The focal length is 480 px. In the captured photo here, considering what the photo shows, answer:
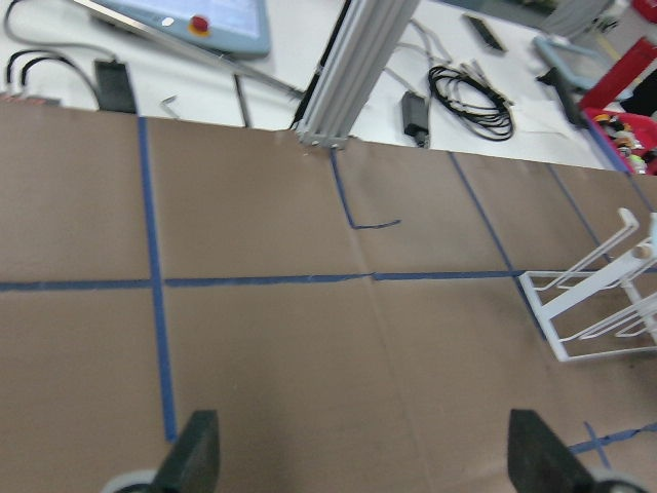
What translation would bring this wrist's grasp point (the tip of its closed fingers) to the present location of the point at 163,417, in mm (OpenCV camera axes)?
(-157, 89, 251)

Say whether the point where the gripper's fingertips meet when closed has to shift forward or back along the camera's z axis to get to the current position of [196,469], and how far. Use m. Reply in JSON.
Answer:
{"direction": "back", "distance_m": 0.039}

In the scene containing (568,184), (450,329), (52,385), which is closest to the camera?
(52,385)

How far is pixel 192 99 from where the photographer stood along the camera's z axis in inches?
29.13

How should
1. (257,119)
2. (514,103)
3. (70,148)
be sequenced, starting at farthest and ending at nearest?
(514,103)
(257,119)
(70,148)

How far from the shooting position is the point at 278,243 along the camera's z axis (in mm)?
559

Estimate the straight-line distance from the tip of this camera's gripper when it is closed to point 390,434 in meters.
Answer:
0.353

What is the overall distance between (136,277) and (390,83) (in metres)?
0.725

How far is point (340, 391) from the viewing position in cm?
48.8

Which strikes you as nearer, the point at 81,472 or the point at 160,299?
the point at 81,472

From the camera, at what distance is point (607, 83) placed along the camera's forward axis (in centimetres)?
123.8

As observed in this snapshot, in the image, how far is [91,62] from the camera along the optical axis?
68.8 cm

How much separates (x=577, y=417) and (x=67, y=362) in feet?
1.891

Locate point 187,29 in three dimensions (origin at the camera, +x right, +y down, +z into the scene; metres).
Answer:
(-0.236, -0.361, 0.783)

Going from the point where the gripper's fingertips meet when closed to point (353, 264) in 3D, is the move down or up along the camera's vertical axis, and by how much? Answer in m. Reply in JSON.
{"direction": "up", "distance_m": 0.038}

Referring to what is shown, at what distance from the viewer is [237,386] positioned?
45.0 cm

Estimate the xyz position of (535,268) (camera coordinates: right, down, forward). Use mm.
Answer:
(310, 30, 722)

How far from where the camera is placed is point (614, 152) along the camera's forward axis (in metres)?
1.157

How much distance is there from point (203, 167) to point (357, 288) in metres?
0.236

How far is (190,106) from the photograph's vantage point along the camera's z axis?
728 mm

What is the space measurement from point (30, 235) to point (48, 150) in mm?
110

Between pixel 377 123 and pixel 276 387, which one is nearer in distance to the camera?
pixel 276 387

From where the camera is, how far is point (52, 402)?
0.386 metres

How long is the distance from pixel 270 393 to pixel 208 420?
336mm

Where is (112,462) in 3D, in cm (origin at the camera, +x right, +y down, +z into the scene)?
(-17.5, 17.1, 37.9)

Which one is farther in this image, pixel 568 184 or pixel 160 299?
pixel 568 184

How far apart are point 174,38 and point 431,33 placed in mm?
722
